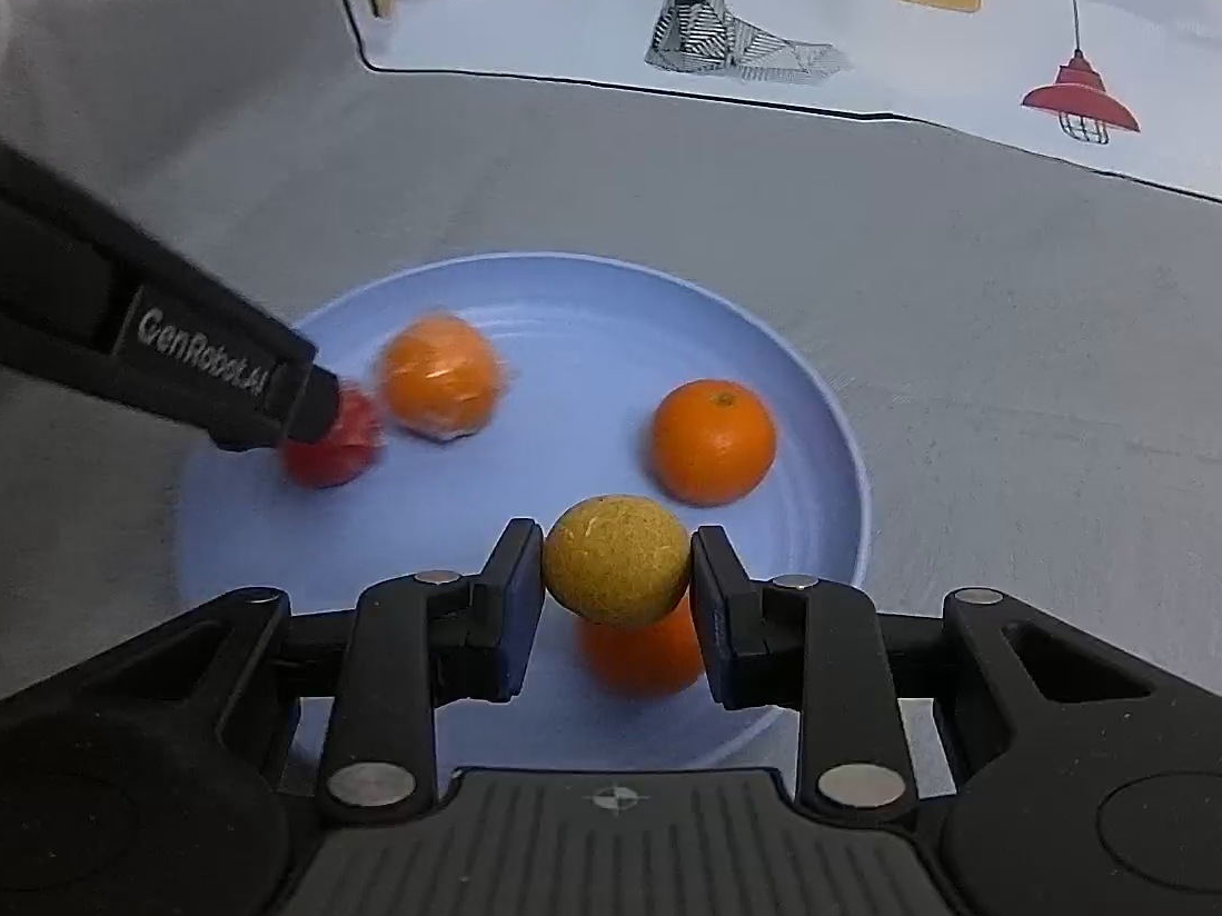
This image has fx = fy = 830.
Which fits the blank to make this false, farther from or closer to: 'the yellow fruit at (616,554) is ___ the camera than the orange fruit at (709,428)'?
Farther from
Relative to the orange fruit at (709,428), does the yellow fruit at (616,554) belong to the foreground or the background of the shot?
The foreground
